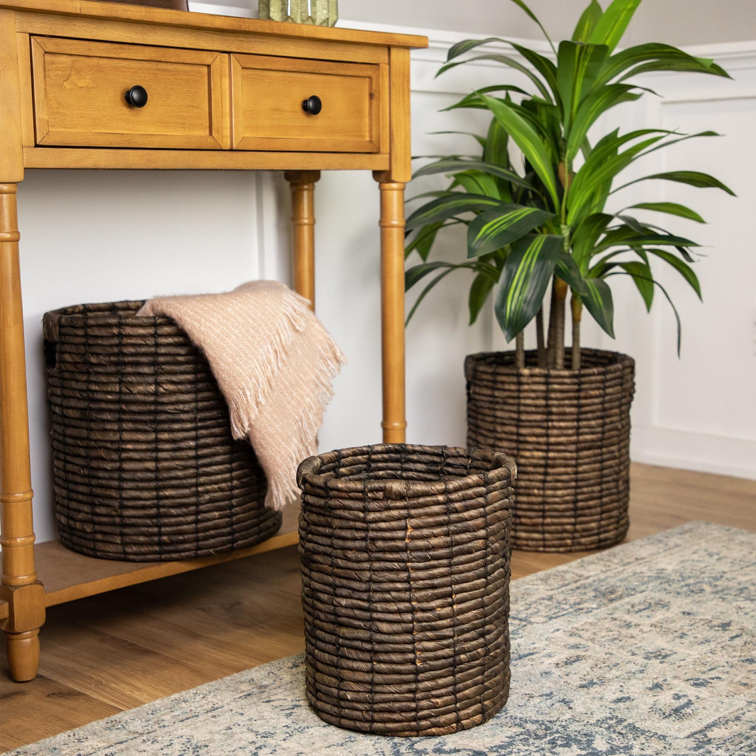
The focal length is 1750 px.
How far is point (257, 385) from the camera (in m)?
2.22
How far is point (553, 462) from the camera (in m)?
2.56
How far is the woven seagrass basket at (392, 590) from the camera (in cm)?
191.7
